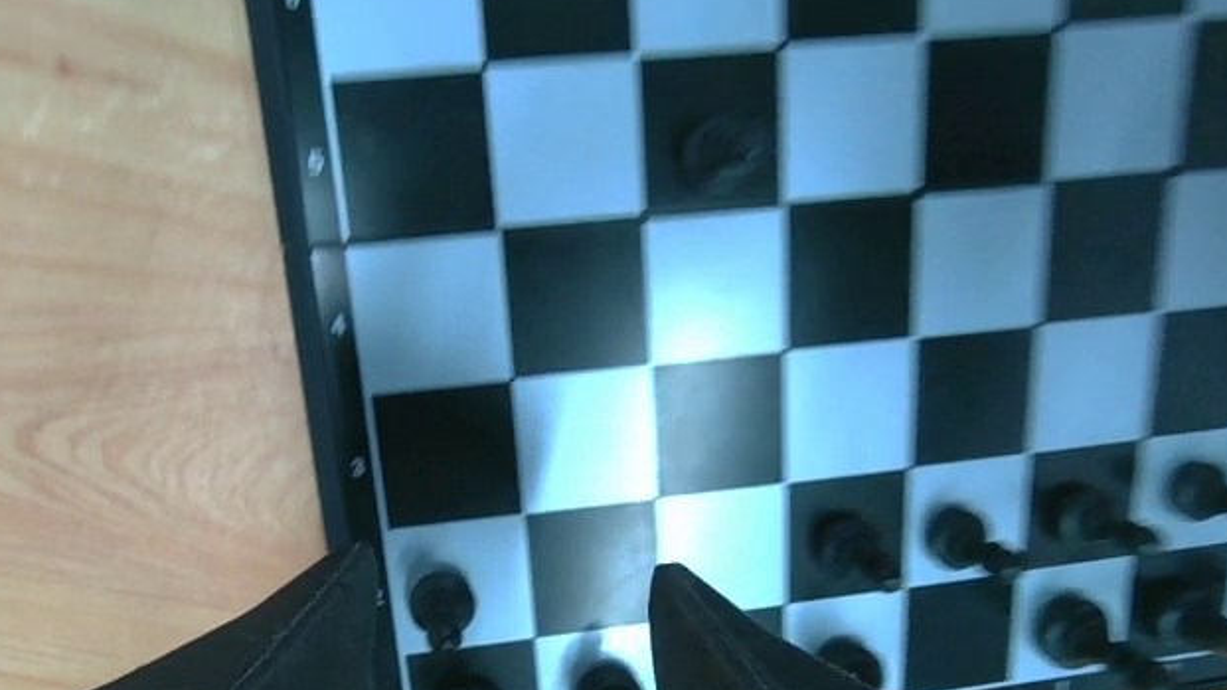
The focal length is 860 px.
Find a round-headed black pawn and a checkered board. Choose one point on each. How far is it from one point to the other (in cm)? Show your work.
Round-headed black pawn: pixel (443, 598), depth ~ 19.7 cm
Checkered board: pixel (641, 366), depth ~ 19.2 cm
Gap in the image plane ~ 6.9 cm
Depth gap = 19.7 - 19.2 = 0.5 cm
Straight-line distance = sqrt(gap in the image plane**2 + depth gap**2) = sqrt(6.9**2 + 0.5**2) = 6.9 cm
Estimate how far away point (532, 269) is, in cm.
18.4
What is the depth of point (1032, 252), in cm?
19.6
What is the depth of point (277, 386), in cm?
20.0
